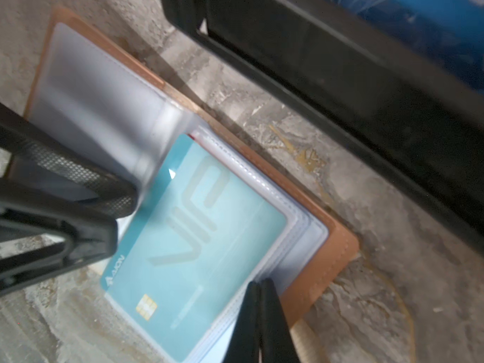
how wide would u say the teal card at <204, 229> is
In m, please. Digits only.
0.056
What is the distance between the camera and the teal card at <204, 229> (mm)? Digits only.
99
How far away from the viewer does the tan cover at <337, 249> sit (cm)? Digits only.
9.2
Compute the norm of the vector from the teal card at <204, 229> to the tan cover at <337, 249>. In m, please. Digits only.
0.055
